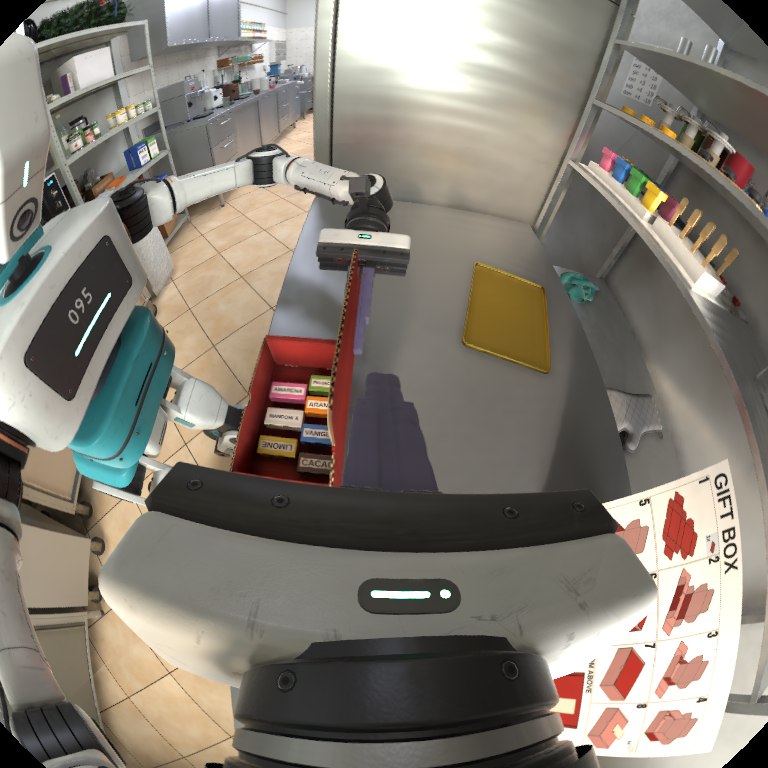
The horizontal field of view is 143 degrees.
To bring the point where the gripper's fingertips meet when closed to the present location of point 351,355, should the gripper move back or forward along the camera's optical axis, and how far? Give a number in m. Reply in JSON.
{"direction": "forward", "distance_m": 0.149}

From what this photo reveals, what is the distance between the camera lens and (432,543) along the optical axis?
61 millimetres

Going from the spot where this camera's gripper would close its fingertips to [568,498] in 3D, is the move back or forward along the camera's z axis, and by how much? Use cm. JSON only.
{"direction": "back", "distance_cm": 13.1}

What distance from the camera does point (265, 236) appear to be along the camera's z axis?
199.2 centimetres

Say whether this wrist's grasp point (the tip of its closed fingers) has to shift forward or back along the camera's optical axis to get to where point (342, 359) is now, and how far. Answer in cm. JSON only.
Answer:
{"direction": "forward", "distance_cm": 3.4}

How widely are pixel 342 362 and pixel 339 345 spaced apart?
0.105 feet

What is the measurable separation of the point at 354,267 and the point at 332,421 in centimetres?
14.5

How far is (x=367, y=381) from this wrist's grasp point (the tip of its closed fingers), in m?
0.023

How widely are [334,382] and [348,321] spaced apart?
0.085 metres

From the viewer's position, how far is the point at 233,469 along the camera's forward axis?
34.8 cm

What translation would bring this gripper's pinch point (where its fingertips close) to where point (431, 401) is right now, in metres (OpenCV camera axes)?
(0.079, 0.024, 0.287)

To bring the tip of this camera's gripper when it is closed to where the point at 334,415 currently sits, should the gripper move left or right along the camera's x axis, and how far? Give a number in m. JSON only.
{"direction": "left", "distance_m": 0.033}

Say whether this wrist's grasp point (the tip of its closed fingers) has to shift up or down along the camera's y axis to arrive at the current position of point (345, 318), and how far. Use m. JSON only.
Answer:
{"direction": "up", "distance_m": 0.055}

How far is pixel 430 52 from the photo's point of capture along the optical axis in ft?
1.408

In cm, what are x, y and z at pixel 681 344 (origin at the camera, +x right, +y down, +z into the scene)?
(91.1, -12.1, 62.5)

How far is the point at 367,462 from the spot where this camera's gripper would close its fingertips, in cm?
10.5

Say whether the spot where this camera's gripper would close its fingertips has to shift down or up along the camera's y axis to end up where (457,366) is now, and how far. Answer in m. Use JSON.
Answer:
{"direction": "up", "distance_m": 0.035}

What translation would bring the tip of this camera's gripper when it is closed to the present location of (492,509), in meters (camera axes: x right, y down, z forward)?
(0.030, 0.029, -0.136)

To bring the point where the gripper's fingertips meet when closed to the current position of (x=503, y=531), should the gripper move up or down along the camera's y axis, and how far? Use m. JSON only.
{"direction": "down", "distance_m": 0.032}

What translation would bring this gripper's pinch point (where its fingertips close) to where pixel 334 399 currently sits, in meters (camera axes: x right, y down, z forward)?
(-0.032, 0.007, -0.001)
